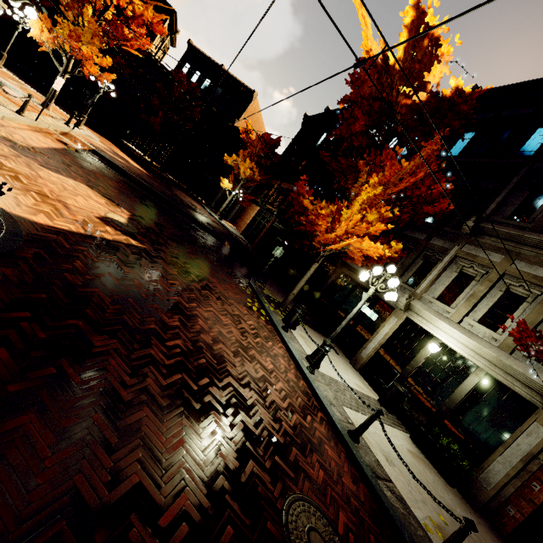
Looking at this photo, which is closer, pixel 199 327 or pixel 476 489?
pixel 199 327

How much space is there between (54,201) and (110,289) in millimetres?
3256

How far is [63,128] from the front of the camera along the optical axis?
44.1ft

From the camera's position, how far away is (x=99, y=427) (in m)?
2.63

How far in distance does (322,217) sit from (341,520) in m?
7.21

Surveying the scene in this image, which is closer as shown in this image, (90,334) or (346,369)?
(90,334)

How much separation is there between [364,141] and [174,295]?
8.40 metres

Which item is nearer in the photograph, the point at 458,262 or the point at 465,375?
the point at 465,375

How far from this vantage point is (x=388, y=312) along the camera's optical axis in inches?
467

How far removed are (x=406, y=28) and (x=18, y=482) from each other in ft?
36.7

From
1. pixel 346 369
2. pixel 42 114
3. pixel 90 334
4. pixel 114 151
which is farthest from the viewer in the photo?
pixel 114 151

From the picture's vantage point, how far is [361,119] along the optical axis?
9469mm

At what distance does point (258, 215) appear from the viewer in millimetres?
28234

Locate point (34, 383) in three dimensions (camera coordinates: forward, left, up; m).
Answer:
(2.58, 2.25, -1.06)

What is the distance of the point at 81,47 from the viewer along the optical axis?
1399 centimetres

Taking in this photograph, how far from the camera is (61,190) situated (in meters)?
7.02

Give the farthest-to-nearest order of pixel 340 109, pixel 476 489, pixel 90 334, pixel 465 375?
pixel 340 109 → pixel 465 375 → pixel 476 489 → pixel 90 334

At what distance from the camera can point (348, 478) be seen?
4.64m

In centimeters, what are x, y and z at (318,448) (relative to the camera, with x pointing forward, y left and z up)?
(481, -83, -314)

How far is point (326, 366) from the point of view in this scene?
8.77m

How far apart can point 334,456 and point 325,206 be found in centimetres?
706

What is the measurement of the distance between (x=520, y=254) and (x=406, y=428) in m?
6.74

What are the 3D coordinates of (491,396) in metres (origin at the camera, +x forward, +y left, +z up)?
(7.70, -6.24, -3.55)
